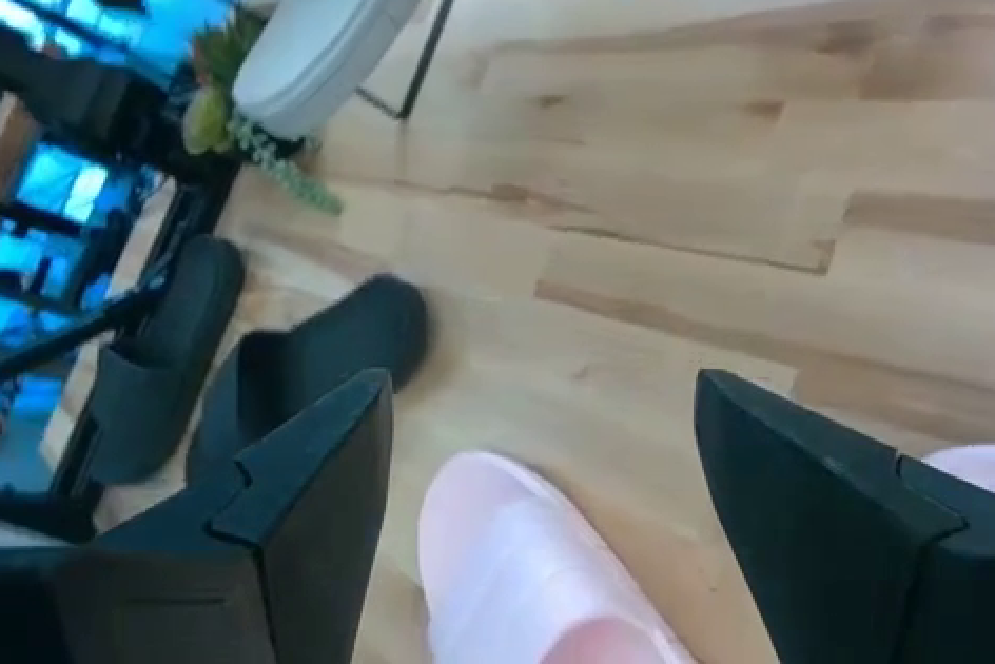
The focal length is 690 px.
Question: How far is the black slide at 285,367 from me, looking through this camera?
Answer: 48.8 cm

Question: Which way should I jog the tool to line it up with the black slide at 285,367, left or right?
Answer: Left

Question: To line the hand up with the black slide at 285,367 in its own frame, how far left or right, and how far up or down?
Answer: Left: 16.1 cm, down: 17.1 cm

